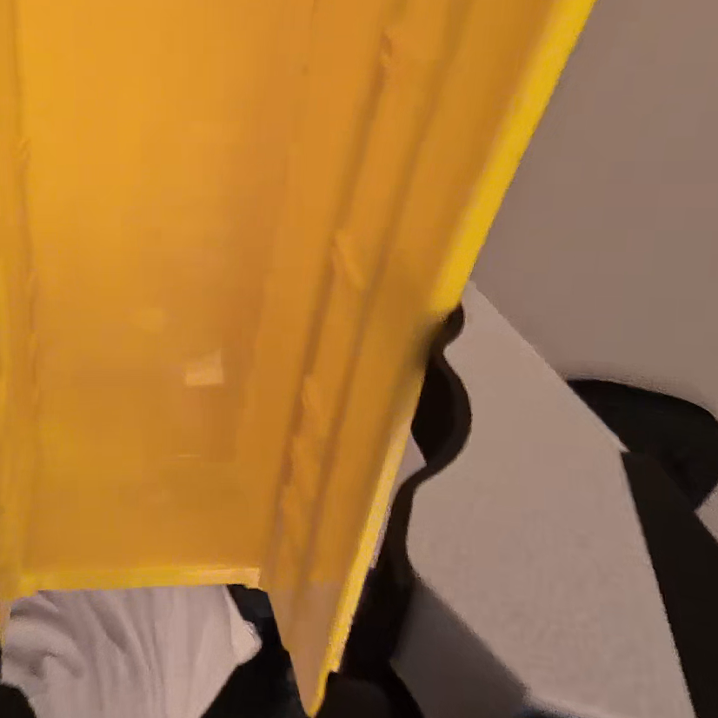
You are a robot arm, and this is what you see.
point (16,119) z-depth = 166 millimeters
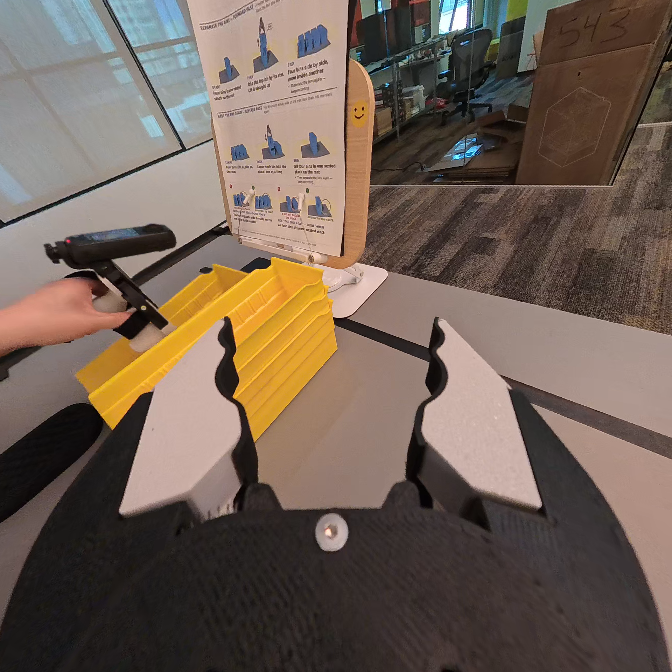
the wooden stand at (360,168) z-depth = 342 millimeters
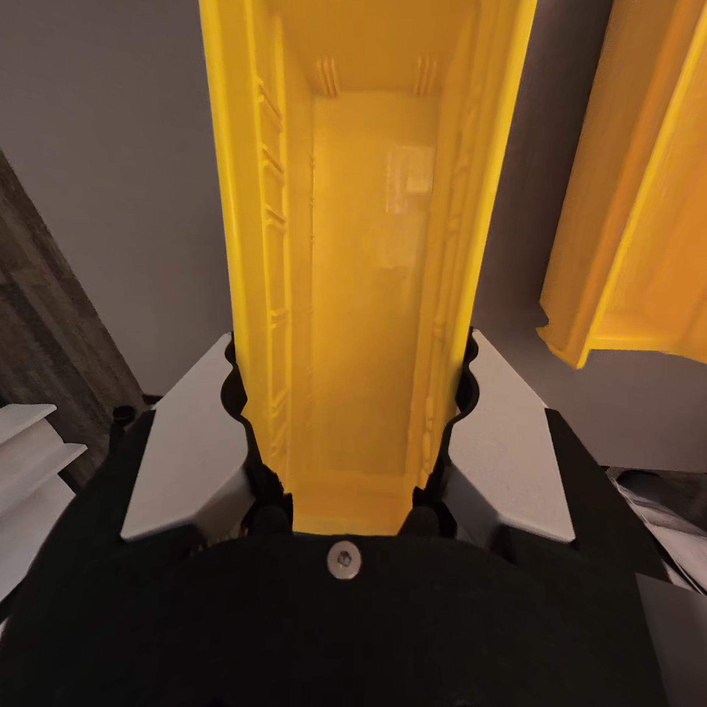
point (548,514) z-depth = 60 millimeters
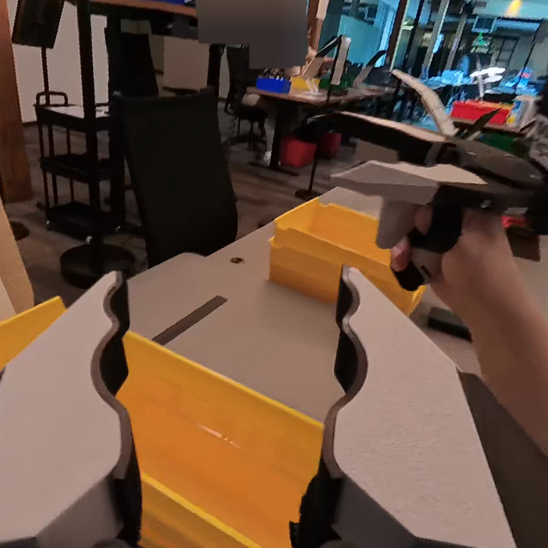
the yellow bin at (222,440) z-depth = 338 millimeters
